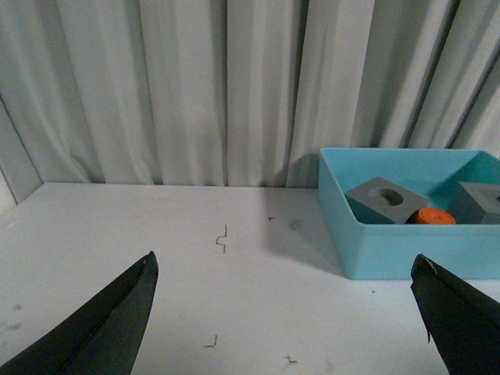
**Question:** gripper pushed 500 mm where it points... still short of the cubes at (385, 201)? Yes or no?
**Answer:** no

**Question:** What's the lateral misalignment of the cubes at (385, 201) relative to the jaws?
**Answer:** 194 mm right

